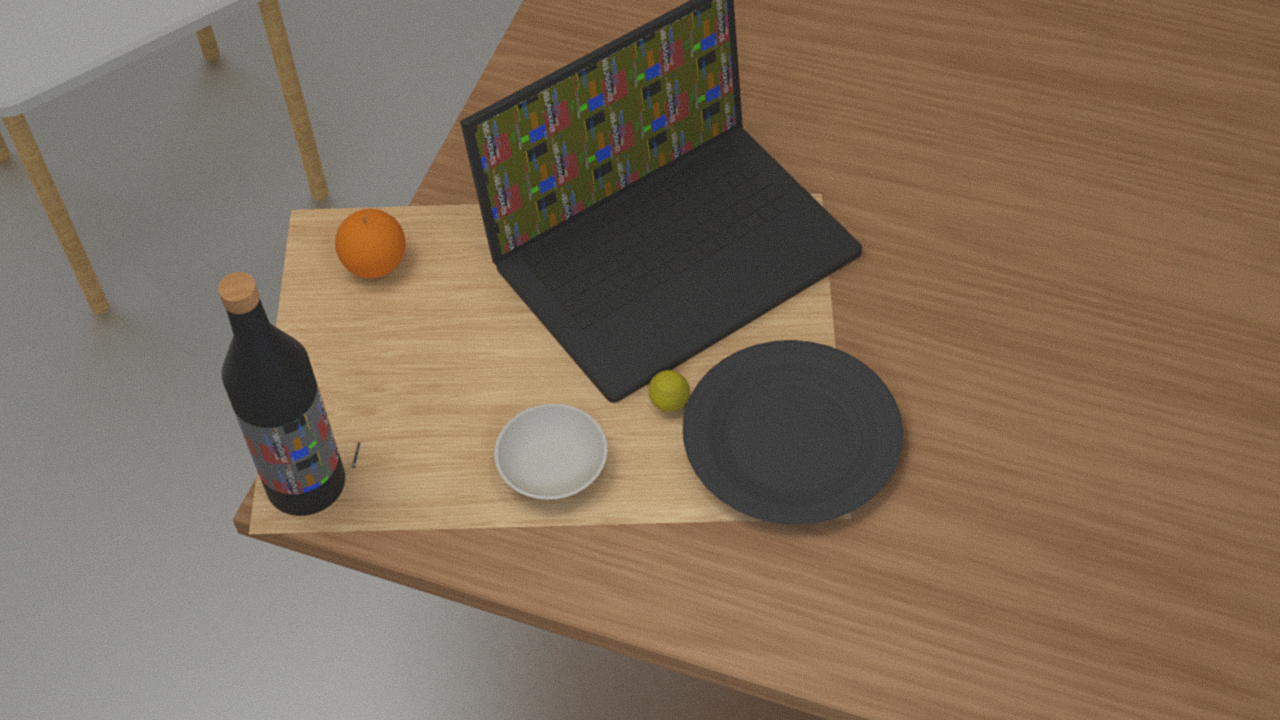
Could you check which is nearer to the camera, point (562, 218) or the bottle at (278, 406)? Answer in a sentence.

In the comparison between point (562, 218) and the bottle at (278, 406), the closer to the camera is the bottle at (278, 406).

Report the depth value at the ball at (669, 391). Answer in a sentence.

The picture puts the ball at (669, 391) at a depth of 1.71 metres.

i need the depth for the laptop at (645, 201)
Answer in a sentence.

From the lens, the laptop at (645, 201) is about 1.88 metres away.

So is point (462, 306) further from the camera than 0.97 metres, would you say? Write 1 for yes and 0 for no.

1

Which one is less deep in the scene, point (495, 196) or point (54, 241)? Answer in a sentence.

Between point (495, 196) and point (54, 241), the lens is nearest to point (495, 196).

How much distance lies between the ball at (669, 391) and the laptop at (645, 201), point to point? Answer in a sentence.

The segment joining the ball at (669, 391) and the laptop at (645, 201) has a length of 0.26 metres.

